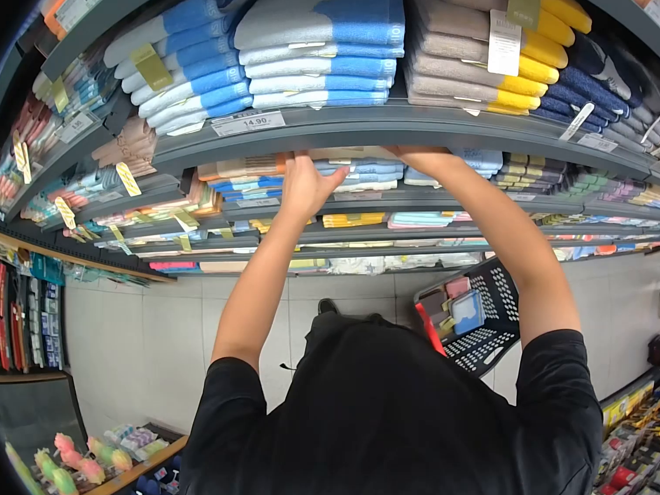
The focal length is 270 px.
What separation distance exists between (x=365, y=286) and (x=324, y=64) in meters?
1.490

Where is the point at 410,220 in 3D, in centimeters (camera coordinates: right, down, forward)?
(23.3, -8.0, 75.8)

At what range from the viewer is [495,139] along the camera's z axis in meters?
0.417

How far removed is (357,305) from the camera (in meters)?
1.580

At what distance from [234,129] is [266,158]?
0.145m

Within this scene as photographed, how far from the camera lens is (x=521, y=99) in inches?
9.89

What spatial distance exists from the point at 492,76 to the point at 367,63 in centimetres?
15.1

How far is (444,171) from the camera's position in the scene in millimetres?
368

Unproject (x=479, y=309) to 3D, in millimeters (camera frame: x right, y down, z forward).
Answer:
(820, 348, 1297)

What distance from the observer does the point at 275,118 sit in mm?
309

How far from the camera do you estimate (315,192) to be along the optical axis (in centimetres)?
40.5

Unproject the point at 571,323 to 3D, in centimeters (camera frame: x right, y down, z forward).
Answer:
(27.9, 9.0, 20.9)

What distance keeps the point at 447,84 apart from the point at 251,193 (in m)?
0.466

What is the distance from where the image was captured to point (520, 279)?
290mm

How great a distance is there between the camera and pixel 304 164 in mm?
400

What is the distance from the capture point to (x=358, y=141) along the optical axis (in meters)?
0.455
